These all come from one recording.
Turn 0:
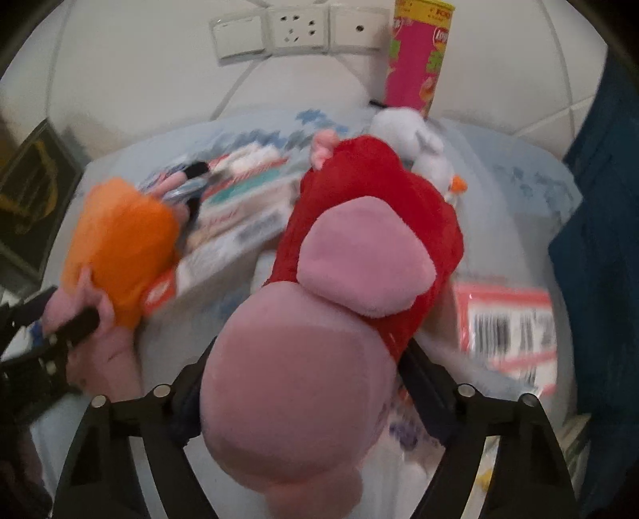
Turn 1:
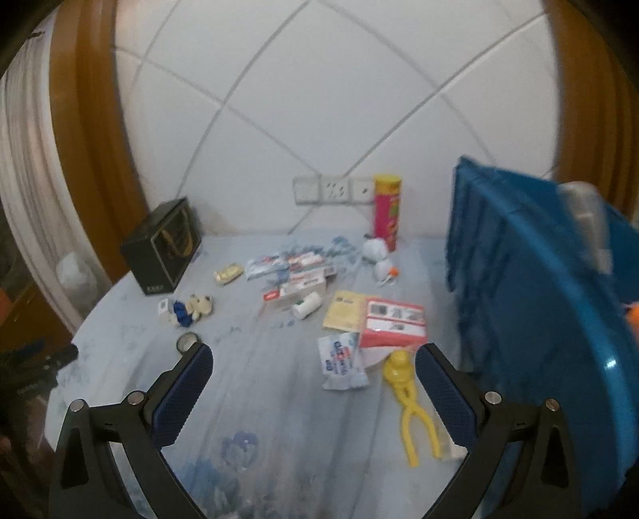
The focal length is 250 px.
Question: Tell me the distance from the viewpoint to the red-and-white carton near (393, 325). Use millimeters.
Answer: approx. 391 mm

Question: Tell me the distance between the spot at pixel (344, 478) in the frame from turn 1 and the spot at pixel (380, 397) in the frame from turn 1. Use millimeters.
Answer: approx. 146 mm

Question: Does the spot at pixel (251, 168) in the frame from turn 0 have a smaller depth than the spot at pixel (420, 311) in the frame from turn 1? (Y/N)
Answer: Y

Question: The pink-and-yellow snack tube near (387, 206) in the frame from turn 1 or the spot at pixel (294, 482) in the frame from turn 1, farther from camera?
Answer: the pink-and-yellow snack tube near (387, 206) in the frame from turn 1

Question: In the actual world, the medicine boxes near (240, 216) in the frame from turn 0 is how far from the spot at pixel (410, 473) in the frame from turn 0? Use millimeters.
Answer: approx. 224 mm

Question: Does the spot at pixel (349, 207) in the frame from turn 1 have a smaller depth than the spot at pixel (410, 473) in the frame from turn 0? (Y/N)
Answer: N

